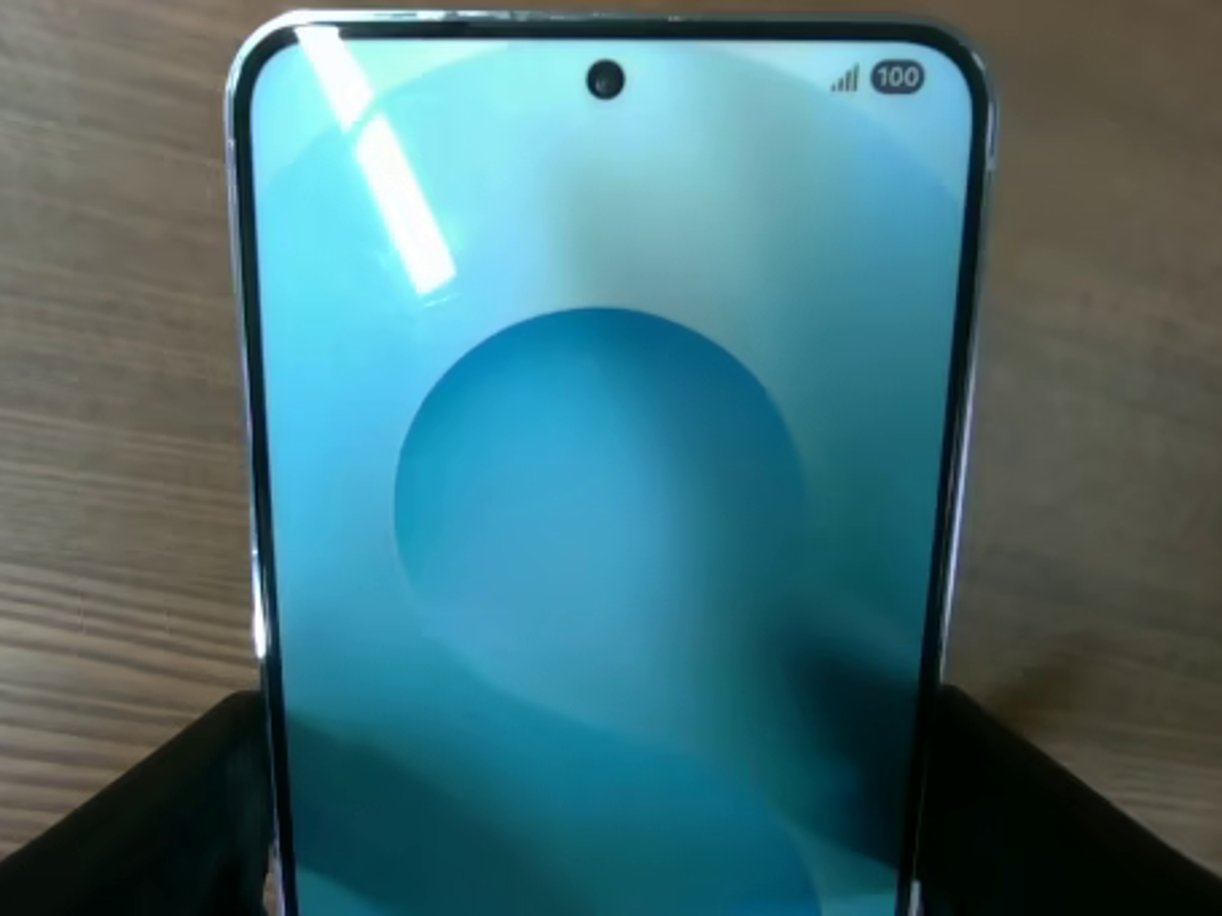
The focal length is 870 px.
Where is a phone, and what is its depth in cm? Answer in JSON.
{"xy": [608, 226], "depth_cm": 7.9}
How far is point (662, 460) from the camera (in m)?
0.084
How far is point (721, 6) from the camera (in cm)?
20.0
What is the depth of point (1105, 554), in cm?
26.1
